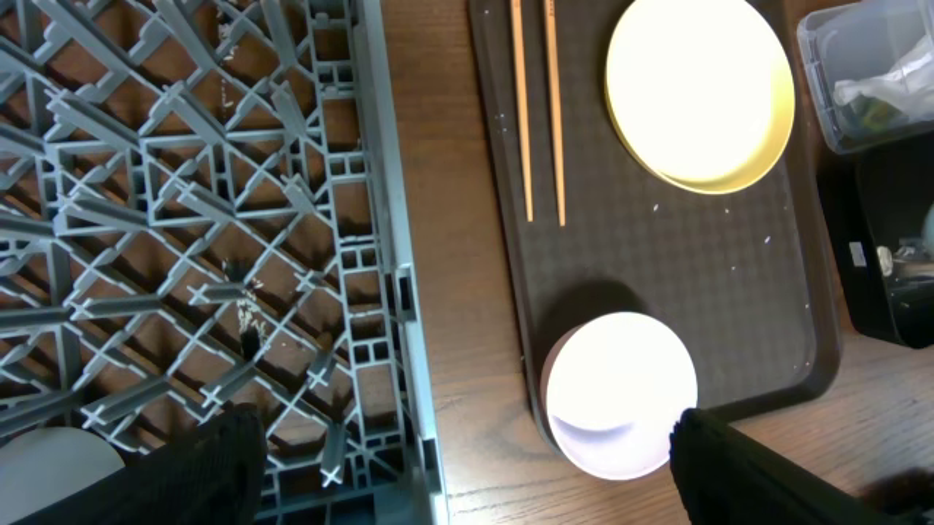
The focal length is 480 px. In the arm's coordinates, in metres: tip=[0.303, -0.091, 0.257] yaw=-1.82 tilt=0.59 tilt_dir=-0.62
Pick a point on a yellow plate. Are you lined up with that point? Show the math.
Yellow plate: at (698, 70)
Going straight down, the gripper lands at: (385, 338)
Offset right in the image ≈ 0.268 m
Offset up in the image ≈ 0.233 m
Image right, in the arm's axes = (cos(yaw), sin(yaw)) = (cos(-1.82), sin(-1.82)) = (-0.247, -0.969)
Image up, in the arm's axes = (-sin(yaw), cos(yaw)) = (0.969, -0.247)
Move = offset right × image right + offset up × image up = 0.268 × (-0.247, -0.969) + 0.233 × (0.969, -0.247) = (0.160, -0.317) m
New position = tip + move = (0.303, -0.091) + (0.160, -0.317) = (0.463, -0.408) m
Length of the move = √(0.160² + (-0.317)²) = 0.355 m
Lined up (within 0.02 m)? 0.355 ≥ 0.02, so no
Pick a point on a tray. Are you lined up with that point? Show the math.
Tray: at (705, 261)
Going straight down, the gripper lands at: (385, 338)
Offset right in the image ≈ 0.276 m
Offset up in the image ≈ 0.064 m
Image right, in the arm's axes = (cos(yaw), sin(yaw)) = (cos(-1.82), sin(-1.82)) = (-0.247, -0.969)
Image up, in the arm's axes = (-sin(yaw), cos(yaw)) = (0.969, -0.247)
Move = offset right × image right + offset up × image up = 0.276 × (-0.247, -0.969) + 0.064 × (0.969, -0.247) = (-0.006, -0.283) m
New position = tip + move = (0.303, -0.091) + (-0.006, -0.283) = (0.297, -0.374) m
Length of the move = √((-0.006)² + (-0.283)²) = 0.283 m
Lined up (within 0.02 m)? 0.283 ≥ 0.02, so no
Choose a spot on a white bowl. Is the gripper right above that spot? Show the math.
White bowl: at (618, 374)
Going straight down, the gripper lands at: (385, 338)
Offset right in the image ≈ 0.186 m
Offset up in the image ≈ -0.031 m
Image right, in the arm's axes = (cos(yaw), sin(yaw)) = (cos(-1.82), sin(-1.82)) = (-0.247, -0.969)
Image up, in the arm's axes = (-sin(yaw), cos(yaw)) = (0.969, -0.247)
Move = offset right × image right + offset up × image up = 0.186 × (-0.247, -0.969) + (-0.031) × (0.969, -0.247) = (-0.076, -0.173) m
New position = tip + move = (0.303, -0.091) + (-0.076, -0.173) = (0.227, -0.264) m
Length of the move = √((-0.076)² + (-0.173)²) = 0.189 m
Lined up (within 0.02 m)? 0.189 ≥ 0.02, so no
